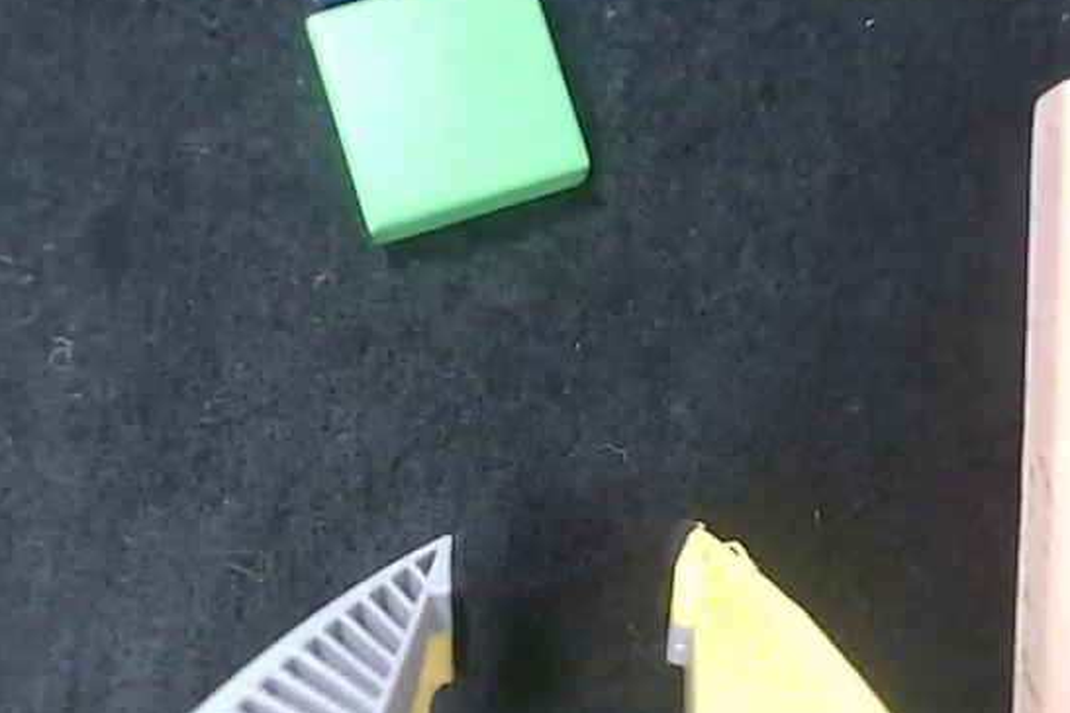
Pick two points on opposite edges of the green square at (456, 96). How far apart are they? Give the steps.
Physical size ≈ 3.8 cm
Edge pixels: (337, 133), (557, 66)
Apparent size = √((557 − 337)² + (133 − 66)²) = 230 px
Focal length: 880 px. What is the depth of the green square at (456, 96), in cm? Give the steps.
Depth = focal length × physical size ÷ apparent size = 880 × 3.8 ÷ 230 = 14.5 cm
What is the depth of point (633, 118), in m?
0.158
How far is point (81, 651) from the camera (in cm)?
15.6
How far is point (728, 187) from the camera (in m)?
0.157
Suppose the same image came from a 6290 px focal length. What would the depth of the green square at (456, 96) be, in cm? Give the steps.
Depth = focal length × physical size ÷ apparent size = 6290 × 3.8 ÷ 230 = 103.9 cm
